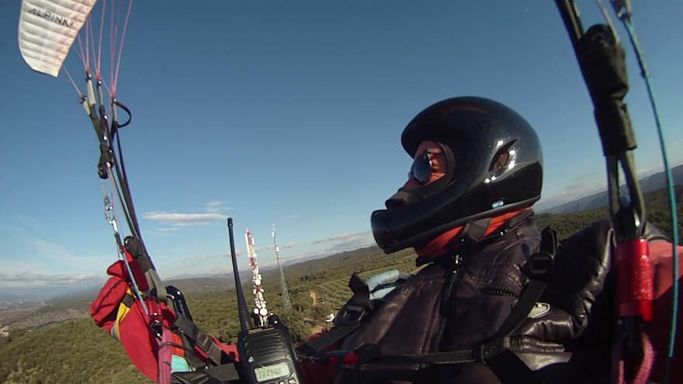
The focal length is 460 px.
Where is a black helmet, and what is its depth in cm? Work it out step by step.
Location: (470, 173)
Endpoints: (379, 244), (525, 120)
Apparent size = sqrt((525 - 379)^2 + (244 - 120)^2) = 192 px
Actual size ≈ 34.0 cm
Depth = focal length * actual size / apparent size = 460 * 34.0 / 192 = 81.5 cm
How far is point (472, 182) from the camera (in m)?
0.794
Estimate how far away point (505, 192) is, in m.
0.801
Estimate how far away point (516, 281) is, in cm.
67.7
